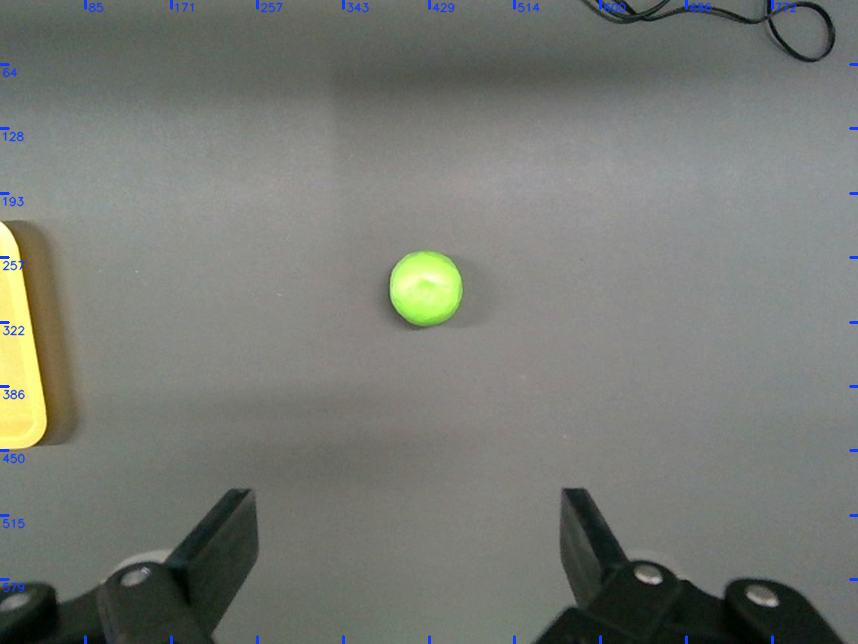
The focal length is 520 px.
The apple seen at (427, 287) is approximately 3.0 in in width.
